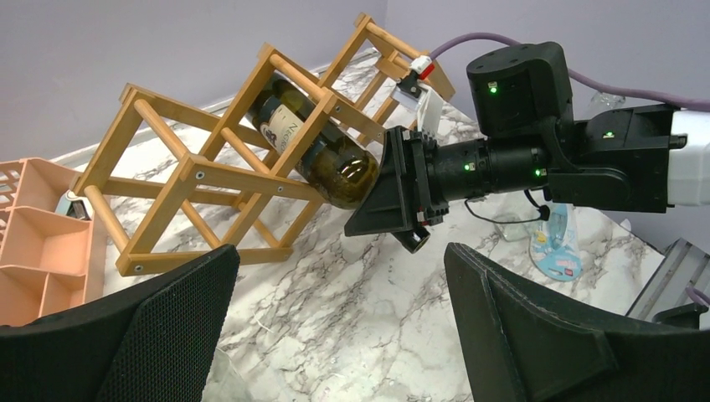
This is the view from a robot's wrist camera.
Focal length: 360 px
Q: With respect to the gripper, is the bottle at (338, 167) located on the left or on the right? Reply in plain English.
A: That's left.
Q: Lateral offset, tool tip to the wine rack at (262, 183)? Reply in plain English.
A: Looks like 8.8 centimeters to the left.
